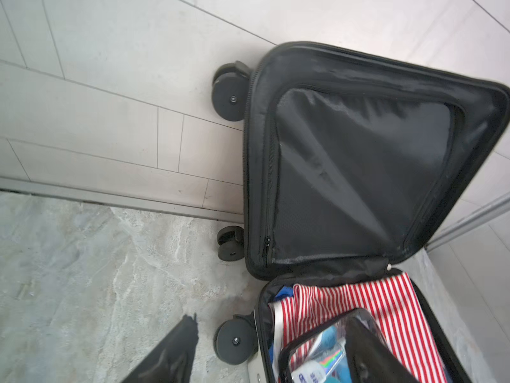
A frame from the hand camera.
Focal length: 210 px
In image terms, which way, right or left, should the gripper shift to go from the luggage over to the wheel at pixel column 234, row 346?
Left
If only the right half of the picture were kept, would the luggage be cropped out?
No
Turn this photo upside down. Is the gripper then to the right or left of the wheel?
Left
